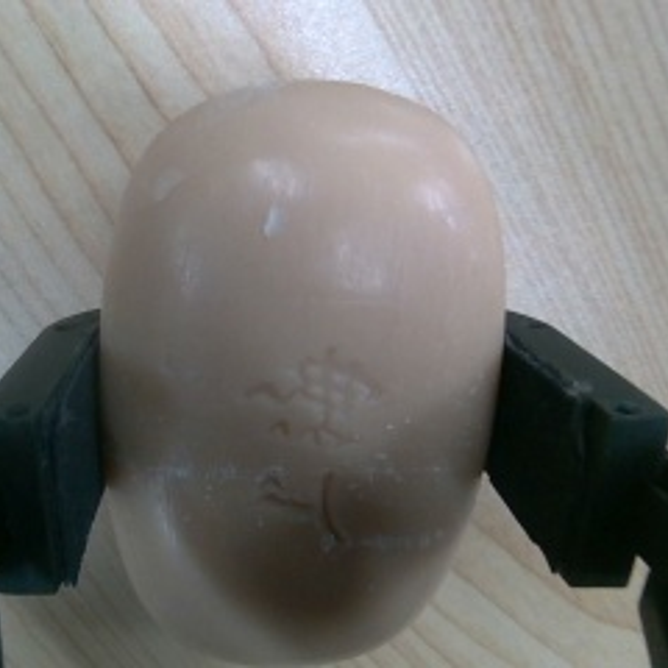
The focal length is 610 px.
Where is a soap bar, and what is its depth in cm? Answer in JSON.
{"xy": [301, 338], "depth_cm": 7.3}
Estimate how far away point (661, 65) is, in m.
0.10
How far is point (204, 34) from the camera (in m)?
0.10
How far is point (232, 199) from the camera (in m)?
0.07
